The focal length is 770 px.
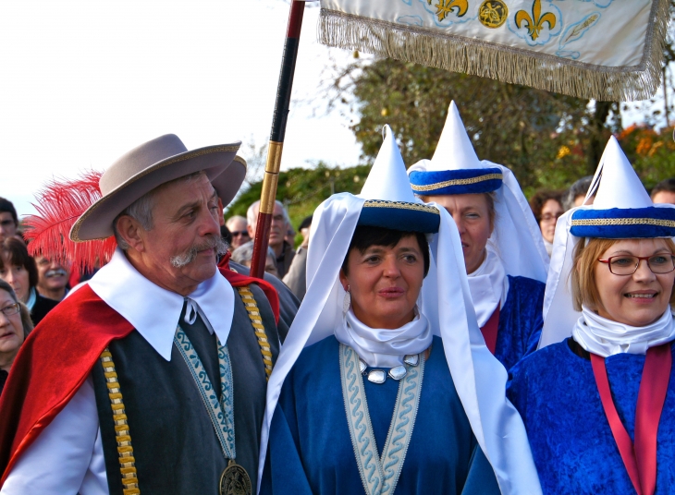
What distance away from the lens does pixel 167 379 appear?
2641 millimetres

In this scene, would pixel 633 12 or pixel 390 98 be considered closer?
pixel 633 12

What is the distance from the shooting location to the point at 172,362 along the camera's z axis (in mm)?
2682

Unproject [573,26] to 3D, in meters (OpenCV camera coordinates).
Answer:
(1.07, -1.00, 3.47)

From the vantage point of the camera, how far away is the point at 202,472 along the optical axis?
2615 mm

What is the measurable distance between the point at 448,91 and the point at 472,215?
638cm

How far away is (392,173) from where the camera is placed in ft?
9.69

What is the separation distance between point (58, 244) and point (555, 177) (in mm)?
9974

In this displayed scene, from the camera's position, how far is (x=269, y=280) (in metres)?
4.19

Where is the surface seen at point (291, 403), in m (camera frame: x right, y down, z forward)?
(-0.17, 0.58, 2.84)

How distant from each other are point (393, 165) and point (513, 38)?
3.23 feet

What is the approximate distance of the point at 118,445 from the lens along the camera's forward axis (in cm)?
251

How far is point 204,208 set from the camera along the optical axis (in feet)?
9.21

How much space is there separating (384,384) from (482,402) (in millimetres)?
353

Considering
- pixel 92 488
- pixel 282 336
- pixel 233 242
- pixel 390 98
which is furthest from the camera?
pixel 390 98

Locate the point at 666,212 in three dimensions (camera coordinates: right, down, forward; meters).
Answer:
(1.21, -0.13, 2.83)

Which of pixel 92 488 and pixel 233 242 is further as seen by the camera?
pixel 233 242

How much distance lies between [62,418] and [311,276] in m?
1.03

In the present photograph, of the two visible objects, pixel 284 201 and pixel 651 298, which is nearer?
pixel 651 298

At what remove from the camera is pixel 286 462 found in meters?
2.67

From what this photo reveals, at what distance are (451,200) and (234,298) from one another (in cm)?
133

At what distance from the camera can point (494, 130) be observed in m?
10.1

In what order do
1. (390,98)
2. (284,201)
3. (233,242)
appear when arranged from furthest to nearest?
(284,201), (390,98), (233,242)
